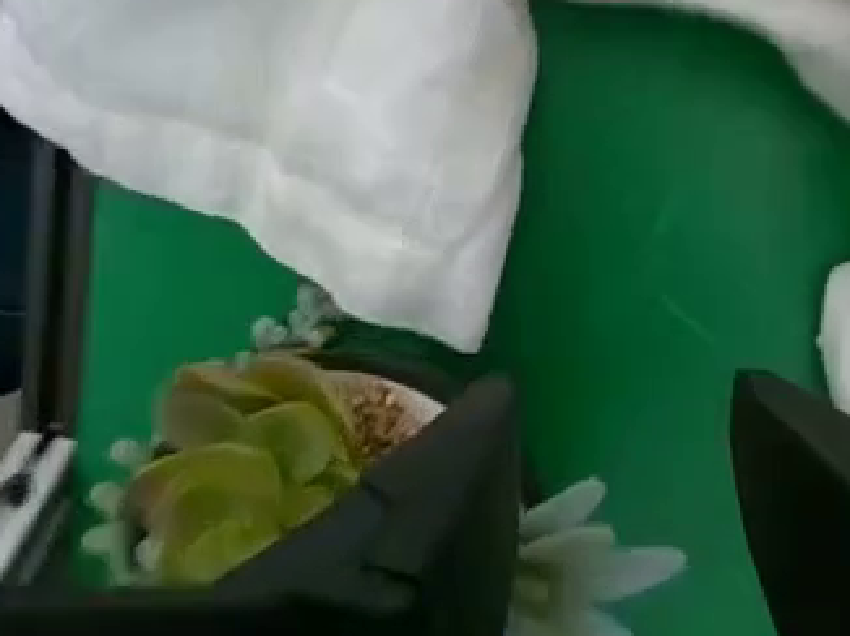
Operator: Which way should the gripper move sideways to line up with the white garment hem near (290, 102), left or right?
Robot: left
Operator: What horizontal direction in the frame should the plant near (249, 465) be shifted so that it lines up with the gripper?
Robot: right
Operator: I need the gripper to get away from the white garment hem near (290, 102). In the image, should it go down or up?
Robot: down
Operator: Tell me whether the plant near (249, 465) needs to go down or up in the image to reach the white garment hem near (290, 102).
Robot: up
